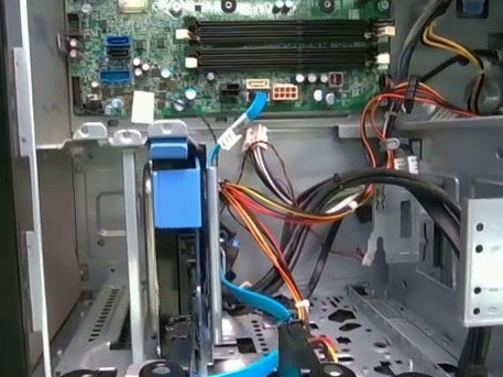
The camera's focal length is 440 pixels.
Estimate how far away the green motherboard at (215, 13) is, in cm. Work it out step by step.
Real size ≈ 24.6 cm
Edge pixels: (67, 13), (391, 13)
Size in pixels = 391 - 67 = 324 px
Depth = focal length · real size / size in pixels = 440 · 24.6 / 324 = 33.4 cm
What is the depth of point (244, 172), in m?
0.349
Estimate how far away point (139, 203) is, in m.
0.207
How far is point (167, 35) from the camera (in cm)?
33.0
